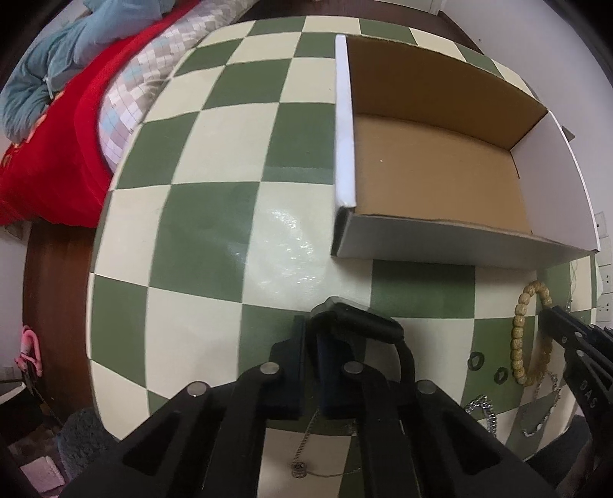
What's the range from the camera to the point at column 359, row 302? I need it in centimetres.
13.3
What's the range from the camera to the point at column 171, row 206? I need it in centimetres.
15.1
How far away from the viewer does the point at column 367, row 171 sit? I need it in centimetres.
14.6
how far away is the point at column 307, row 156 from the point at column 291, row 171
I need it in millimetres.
16
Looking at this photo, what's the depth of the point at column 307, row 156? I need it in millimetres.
152
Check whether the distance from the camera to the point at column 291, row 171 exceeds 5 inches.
Yes
